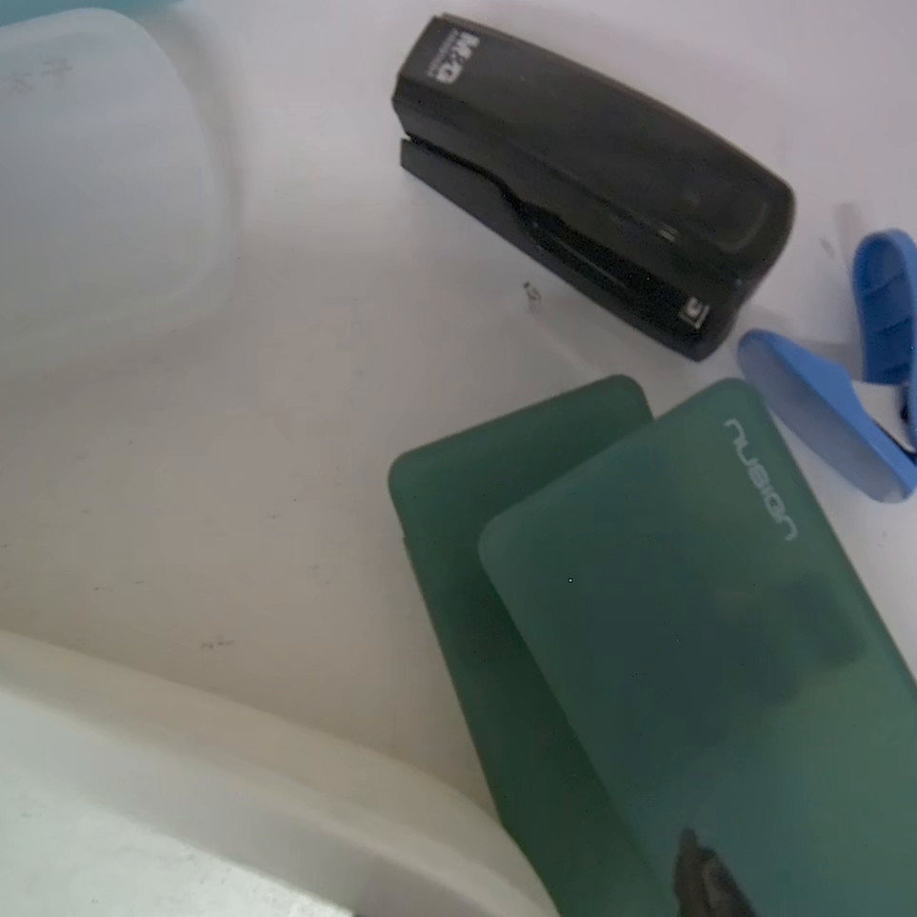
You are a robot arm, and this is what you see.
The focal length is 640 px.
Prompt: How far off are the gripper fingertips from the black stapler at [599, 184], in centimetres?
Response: approx 14.5 cm

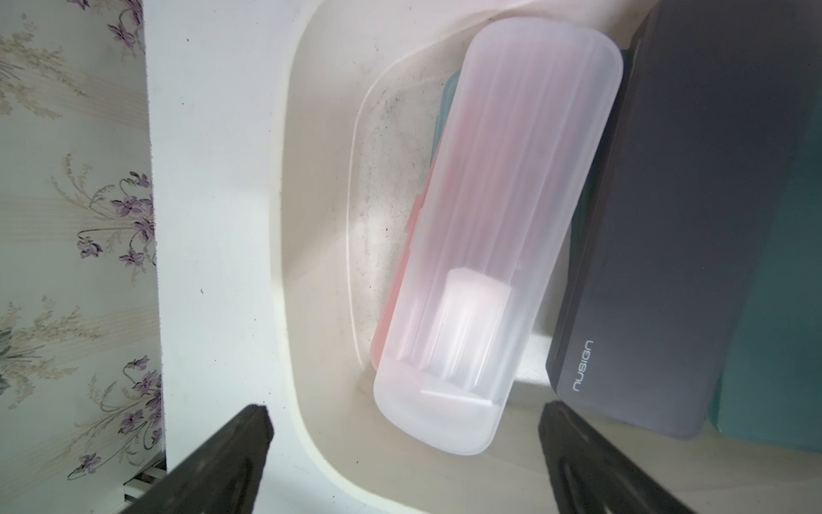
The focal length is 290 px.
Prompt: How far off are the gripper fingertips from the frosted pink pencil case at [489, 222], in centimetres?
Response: approx 9.8 cm

